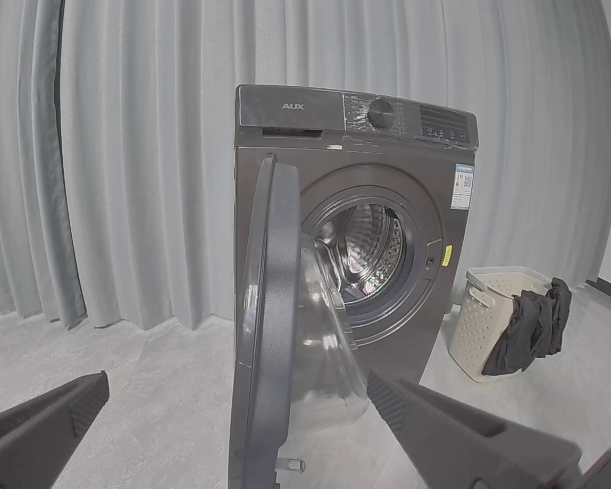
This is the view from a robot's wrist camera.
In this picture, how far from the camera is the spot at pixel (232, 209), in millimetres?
991 mm

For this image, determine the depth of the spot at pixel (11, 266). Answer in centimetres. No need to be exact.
76 cm

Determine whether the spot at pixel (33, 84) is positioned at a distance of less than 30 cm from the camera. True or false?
False

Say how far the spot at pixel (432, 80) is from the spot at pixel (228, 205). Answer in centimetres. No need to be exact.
97 cm

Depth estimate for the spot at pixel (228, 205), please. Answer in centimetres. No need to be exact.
99 cm

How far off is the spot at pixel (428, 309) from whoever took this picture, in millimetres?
766 mm

